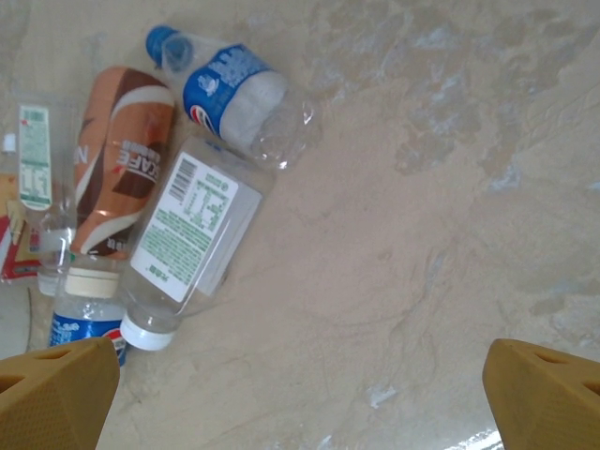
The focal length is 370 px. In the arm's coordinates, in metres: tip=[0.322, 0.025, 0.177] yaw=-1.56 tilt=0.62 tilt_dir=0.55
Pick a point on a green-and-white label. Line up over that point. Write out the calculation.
Green-and-white label: at (170, 255)
Spot straight below the gripper: (386, 286)
Error right in the picture ≈ -0.142 m
Error up in the picture ≈ 0.021 m
Picture right, in the arm's axes = (cos(yaw), sin(yaw)) = (cos(-1.56), sin(-1.56)) = (0.011, -1.000)
Picture up, in the arm's axes = (-sin(yaw), cos(yaw)) = (1.000, 0.011)
Move = error right * picture right + error up * picture up = -0.142 * (0.011, -1.000) + 0.021 * (1.000, 0.011) = (0.019, 0.142) m
Goal = tip + move = (0.322, 0.025) + (0.019, 0.142) = (0.341, 0.167) m
Distance to move = sqrt(0.019^2 + 0.142^2) = 0.143 m
Lined up before moving (within 0.02 m)? 0.143 >= 0.02, so no
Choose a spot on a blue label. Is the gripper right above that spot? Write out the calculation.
Blue label: at (213, 84)
Spot straight below the gripper: (386, 286)
Error right in the picture ≈ -0.103 m
Error up in the picture ≈ 0.132 m
Picture right, in the arm's axes = (cos(yaw), sin(yaw)) = (cos(-1.56), sin(-1.56)) = (0.011, -1.000)
Picture up, in the arm's axes = (-sin(yaw), cos(yaw)) = (1.000, 0.011)
Move = error right * picture right + error up * picture up = -0.103 * (0.011, -1.000) + 0.132 * (1.000, 0.011) = (0.131, 0.104) m
Goal = tip + move = (0.322, 0.025) + (0.131, 0.104) = (0.453, 0.129) m
Distance to move = sqrt(0.131^2 + 0.104^2) = 0.167 m
Lined up (within 0.02 m)? 0.167 >= 0.02, so no
